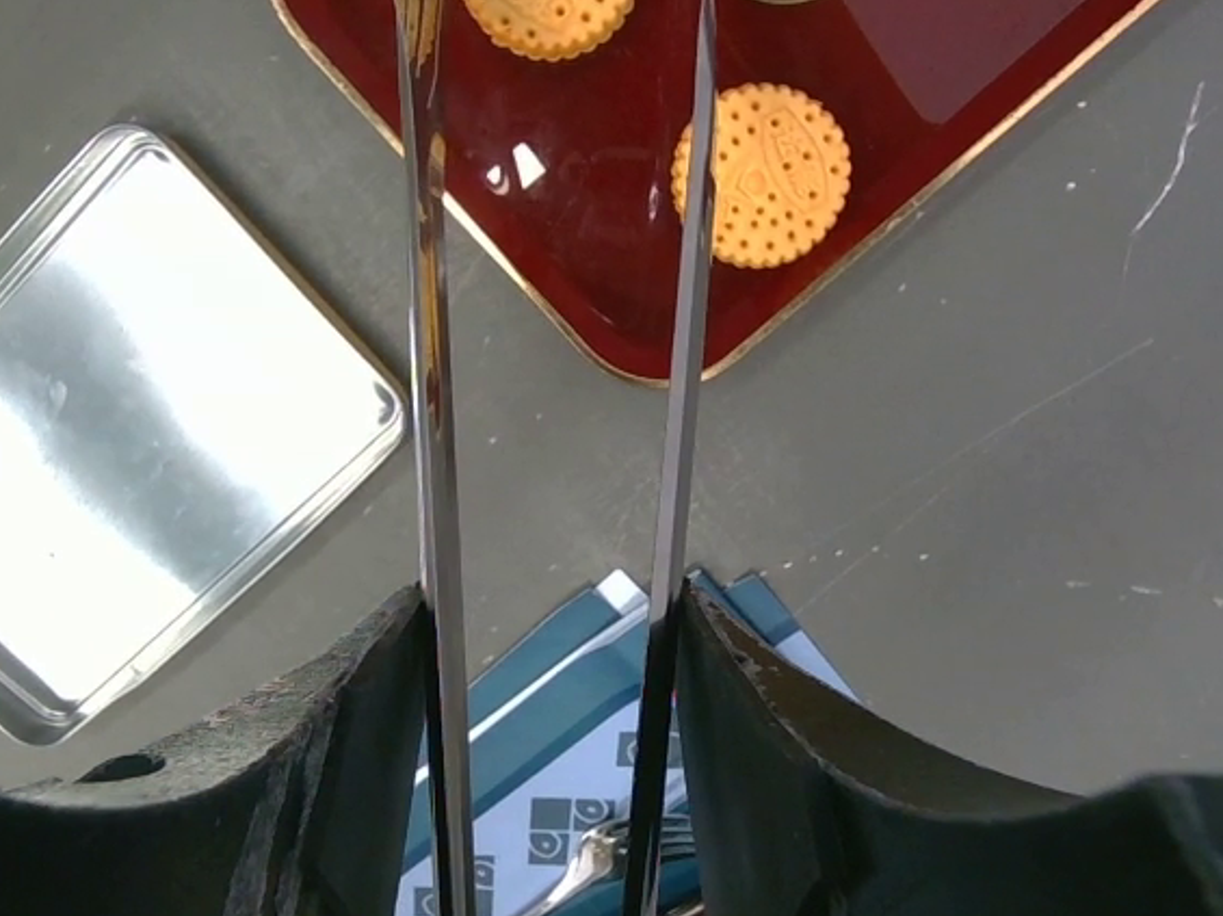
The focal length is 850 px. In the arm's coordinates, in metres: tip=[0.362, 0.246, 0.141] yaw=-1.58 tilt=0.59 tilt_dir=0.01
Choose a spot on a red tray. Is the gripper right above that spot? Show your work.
Red tray: pixel (927, 57)
Where the gripper would land: (563, 441)
Error right in the picture ≈ 0.097 m
Error up in the picture ≈ 0.111 m
Picture right, in the arm's axes = (cos(yaw), sin(yaw)) = (cos(-1.58), sin(-1.58)) = (-0.009, -1.000)
Picture up, in the arm's axes = (-sin(yaw), cos(yaw)) = (1.000, -0.009)
Move = error right × picture right + error up × picture up = 0.097 × (-0.009, -1.000) + 0.111 × (1.000, -0.009) = (0.110, -0.098) m
Goal = tip + move = (0.362, 0.246) + (0.110, -0.098) = (0.472, 0.148) m
Distance to move = √(0.110² + (-0.098)²) = 0.147 m
Lined up (within 0.02 m)? 0.147 ≥ 0.02, so no
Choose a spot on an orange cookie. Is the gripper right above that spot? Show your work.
Orange cookie: pixel (782, 167)
Where the gripper would land: (563, 441)
Error right in the picture ≈ 0.058 m
Error up in the picture ≈ 0.081 m
Picture right, in the arm's axes = (cos(yaw), sin(yaw)) = (cos(-1.58), sin(-1.58)) = (-0.009, -1.000)
Picture up, in the arm's axes = (-sin(yaw), cos(yaw)) = (1.000, -0.009)
Move = error right × picture right + error up × picture up = 0.058 × (-0.009, -1.000) + 0.081 × (1.000, -0.009) = (0.080, -0.059) m
Goal = tip + move = (0.362, 0.246) + (0.080, -0.059) = (0.442, 0.187) m
Distance to move = √(0.080² + (-0.059)²) = 0.099 m
Lined up (within 0.02 m)? 0.099 ≥ 0.02, so no
